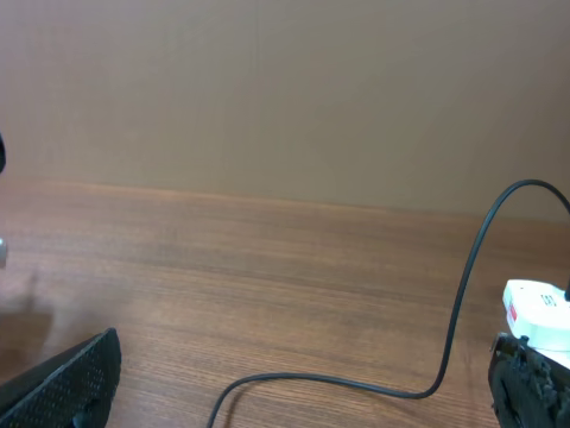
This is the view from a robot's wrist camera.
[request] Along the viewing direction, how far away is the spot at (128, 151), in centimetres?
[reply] ~70.1 centimetres.
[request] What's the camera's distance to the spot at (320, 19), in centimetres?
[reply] ~52.3 centimetres.
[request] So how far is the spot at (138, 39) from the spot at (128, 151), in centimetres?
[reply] ~19.2 centimetres.
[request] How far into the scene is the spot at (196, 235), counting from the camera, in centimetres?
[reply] ~54.9 centimetres.
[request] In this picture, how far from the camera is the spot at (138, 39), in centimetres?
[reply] ~60.5 centimetres.
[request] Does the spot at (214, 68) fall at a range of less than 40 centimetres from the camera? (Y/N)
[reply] N.
